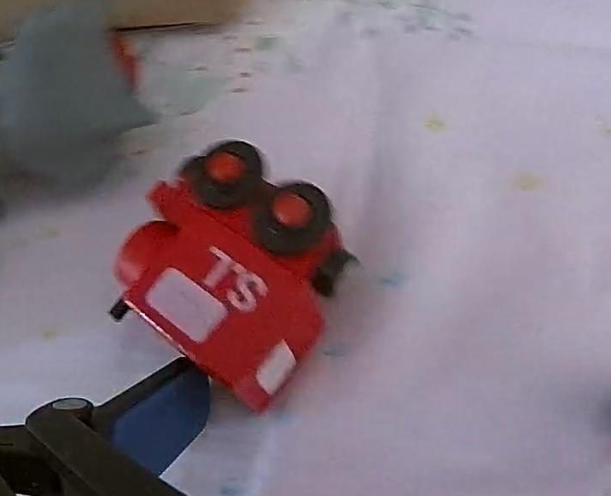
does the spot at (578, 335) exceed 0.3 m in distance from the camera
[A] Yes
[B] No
B
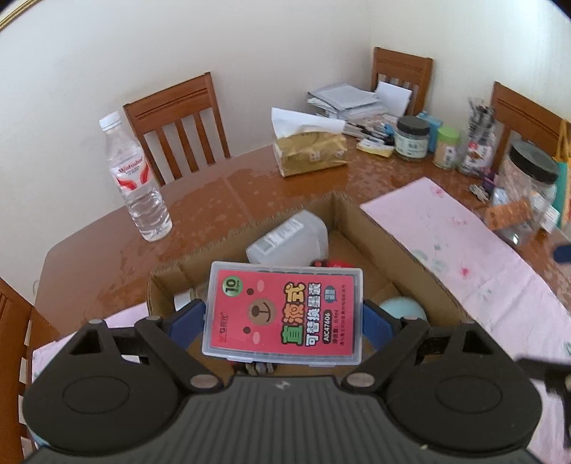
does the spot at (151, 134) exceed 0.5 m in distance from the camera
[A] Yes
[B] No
A
